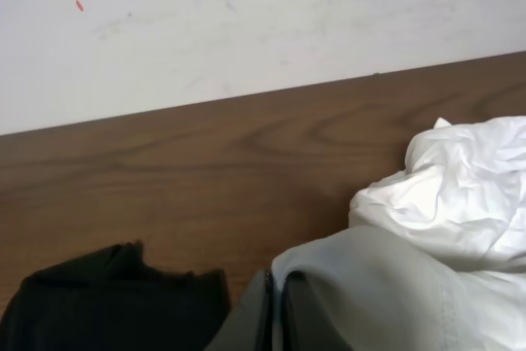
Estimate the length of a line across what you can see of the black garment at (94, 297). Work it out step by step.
Real span ≈ 18.0 cm
Opposite edges: (13, 297), (227, 297)
Span in the image = 227 - 13 = 214 px
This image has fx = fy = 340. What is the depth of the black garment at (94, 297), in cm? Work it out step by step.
Distance from the camera = focal length * real span / span in the image = 340 * 18.0 / 214 = 28.6 cm
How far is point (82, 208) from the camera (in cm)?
40.8
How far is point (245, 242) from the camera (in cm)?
34.4
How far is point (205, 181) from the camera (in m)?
0.406
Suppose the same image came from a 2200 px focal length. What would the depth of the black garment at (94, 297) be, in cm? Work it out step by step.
Distance from the camera = focal length * real span / span in the image = 2200 * 18.0 / 214 = 185.0 cm
